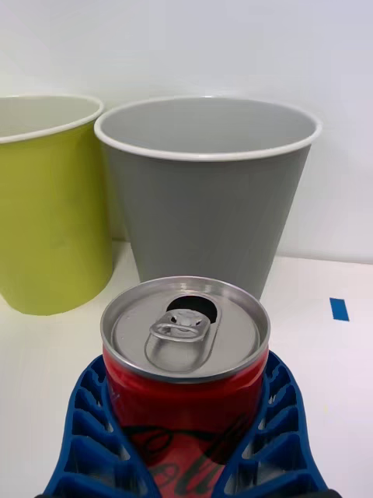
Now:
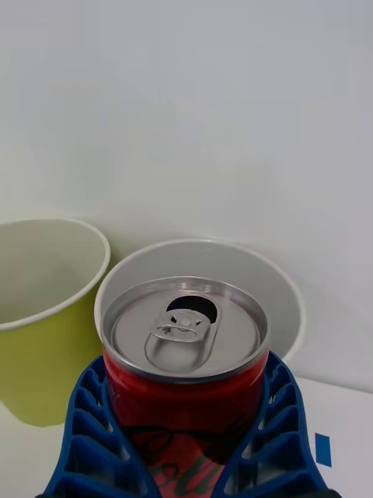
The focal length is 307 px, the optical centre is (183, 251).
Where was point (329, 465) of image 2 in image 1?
[347, 320]
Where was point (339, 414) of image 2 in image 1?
[351, 282]
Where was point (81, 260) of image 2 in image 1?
hidden
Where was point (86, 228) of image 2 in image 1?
[73, 95]
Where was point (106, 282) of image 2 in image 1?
[102, 116]
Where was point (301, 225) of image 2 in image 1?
[303, 52]
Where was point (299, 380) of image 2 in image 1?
[307, 260]
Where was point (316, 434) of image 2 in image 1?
[330, 298]
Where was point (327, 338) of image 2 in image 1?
[333, 202]
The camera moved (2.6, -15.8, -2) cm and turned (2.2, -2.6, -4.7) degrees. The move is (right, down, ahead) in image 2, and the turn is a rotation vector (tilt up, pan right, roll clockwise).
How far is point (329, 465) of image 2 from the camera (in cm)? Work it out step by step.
In image 1: (347, 320)
Lens distortion: too large to triangulate
Estimated depth ~ 39.0 cm
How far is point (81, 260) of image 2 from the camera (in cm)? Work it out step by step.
In image 1: hidden, so can't triangulate
Estimated depth ~ 42.6 cm
